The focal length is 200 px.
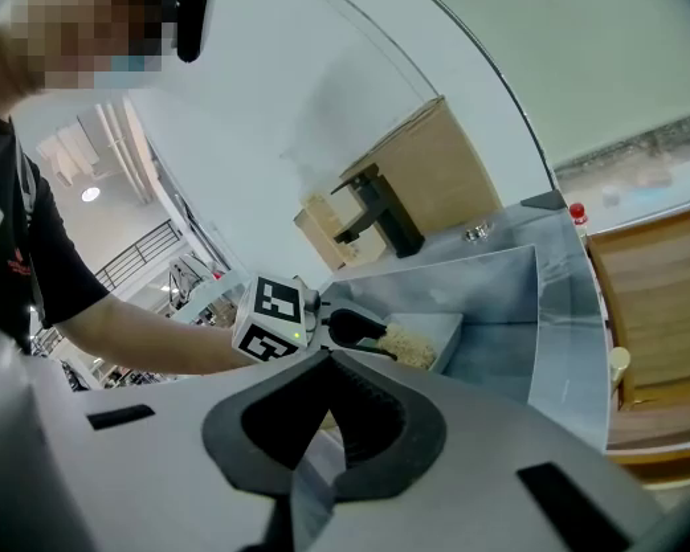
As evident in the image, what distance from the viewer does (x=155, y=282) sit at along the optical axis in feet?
16.269

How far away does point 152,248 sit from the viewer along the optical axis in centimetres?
488.1

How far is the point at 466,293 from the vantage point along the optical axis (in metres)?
0.278

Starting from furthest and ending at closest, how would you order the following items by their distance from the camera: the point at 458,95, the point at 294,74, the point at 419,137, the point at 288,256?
the point at 288,256
the point at 294,74
the point at 419,137
the point at 458,95

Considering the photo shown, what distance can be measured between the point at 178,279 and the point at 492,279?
1.927 m

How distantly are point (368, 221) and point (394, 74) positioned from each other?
287 millimetres

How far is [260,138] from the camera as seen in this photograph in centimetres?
55.5

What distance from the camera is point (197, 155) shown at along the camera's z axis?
947mm

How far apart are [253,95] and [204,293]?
44.44 inches

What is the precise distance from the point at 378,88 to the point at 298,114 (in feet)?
0.785

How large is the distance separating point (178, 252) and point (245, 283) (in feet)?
20.676

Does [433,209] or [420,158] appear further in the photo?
[433,209]

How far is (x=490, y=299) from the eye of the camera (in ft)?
0.842

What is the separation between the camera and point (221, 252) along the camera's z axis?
2.035 m

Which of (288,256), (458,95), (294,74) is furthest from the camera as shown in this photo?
(288,256)

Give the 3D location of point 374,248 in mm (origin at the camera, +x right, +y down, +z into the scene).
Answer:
(65, -62, 440)

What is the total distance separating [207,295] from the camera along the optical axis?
111.2 centimetres

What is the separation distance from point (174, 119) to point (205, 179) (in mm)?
520

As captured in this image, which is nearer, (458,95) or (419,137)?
(458,95)

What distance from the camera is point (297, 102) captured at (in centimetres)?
39.3

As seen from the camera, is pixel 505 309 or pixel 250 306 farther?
pixel 505 309

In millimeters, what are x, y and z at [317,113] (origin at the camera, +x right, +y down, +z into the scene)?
(-65, -395, 390)

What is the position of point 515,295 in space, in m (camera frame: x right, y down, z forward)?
(0.229, 0.031, 0.225)
